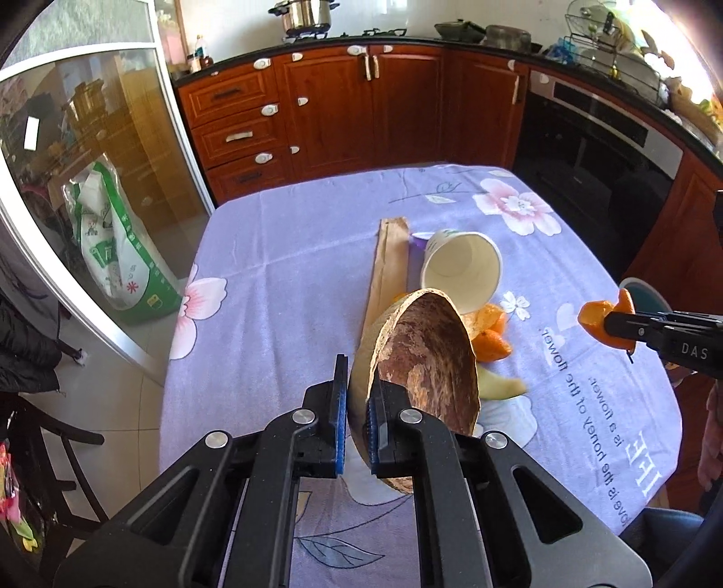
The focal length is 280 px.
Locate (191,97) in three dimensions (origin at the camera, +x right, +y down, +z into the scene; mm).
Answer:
(-680, -828, 800)

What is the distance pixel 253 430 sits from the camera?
0.678 ft

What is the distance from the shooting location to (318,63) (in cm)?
85.9

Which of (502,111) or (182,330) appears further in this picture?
(502,111)

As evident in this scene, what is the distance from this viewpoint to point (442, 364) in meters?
0.159

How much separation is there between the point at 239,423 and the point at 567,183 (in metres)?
1.035

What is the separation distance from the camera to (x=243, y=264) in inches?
13.38

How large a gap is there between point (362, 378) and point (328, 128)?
129.5 centimetres

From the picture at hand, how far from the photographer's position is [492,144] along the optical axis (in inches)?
37.68

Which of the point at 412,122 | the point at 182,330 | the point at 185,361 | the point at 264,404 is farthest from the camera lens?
the point at 412,122

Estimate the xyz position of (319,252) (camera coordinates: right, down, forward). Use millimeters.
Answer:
(-42, -52, 341)

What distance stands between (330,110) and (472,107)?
2.119 ft

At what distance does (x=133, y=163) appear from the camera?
0.617m

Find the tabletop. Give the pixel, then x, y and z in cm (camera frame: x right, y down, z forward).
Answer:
(280, 281), at (-8.4, -1.5, 31.4)

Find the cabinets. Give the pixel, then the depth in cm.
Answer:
(361,113), 109.1 cm

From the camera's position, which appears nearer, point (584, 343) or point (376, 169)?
point (584, 343)

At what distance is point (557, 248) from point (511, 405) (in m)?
0.258

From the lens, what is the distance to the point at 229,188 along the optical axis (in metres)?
1.191

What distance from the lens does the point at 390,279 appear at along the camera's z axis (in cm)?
29.8
